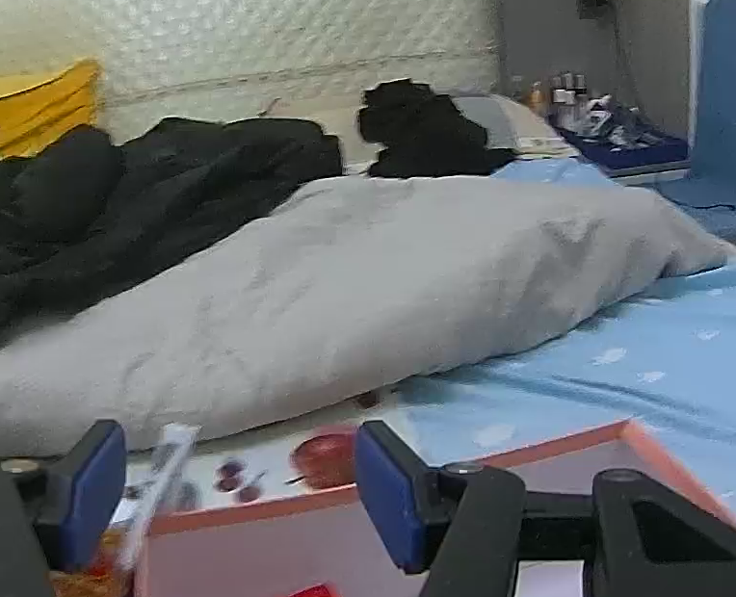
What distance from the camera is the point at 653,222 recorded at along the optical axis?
0.858 m

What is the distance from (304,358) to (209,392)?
0.304ft

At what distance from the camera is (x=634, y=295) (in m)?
0.864

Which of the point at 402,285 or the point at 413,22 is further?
the point at 413,22

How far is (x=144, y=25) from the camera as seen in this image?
1.807m

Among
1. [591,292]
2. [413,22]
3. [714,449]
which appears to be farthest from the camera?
[413,22]

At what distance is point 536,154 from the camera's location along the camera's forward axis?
5.157 ft

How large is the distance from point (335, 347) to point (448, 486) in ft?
1.831

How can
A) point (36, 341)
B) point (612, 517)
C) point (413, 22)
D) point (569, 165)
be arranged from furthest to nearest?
point (413, 22) → point (569, 165) → point (36, 341) → point (612, 517)

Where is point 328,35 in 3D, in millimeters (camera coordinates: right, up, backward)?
(-97, 741, -1928)

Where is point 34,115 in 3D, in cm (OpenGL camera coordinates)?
(-86.1, 48.3, -168.5)

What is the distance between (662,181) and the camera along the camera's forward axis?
71.46 inches

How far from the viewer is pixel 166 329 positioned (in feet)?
2.299

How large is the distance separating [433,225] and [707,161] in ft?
4.240

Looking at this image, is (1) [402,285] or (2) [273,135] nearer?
(1) [402,285]

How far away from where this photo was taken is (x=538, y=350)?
2.538 ft

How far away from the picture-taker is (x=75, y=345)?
66.6 cm

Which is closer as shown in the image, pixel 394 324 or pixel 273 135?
pixel 394 324

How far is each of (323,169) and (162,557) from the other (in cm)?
69.4

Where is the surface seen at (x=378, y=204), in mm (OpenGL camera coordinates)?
(14, 123, -942)

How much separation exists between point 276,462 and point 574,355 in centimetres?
34.6

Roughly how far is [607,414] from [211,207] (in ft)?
1.768

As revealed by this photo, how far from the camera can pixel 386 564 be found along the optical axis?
44.6 centimetres
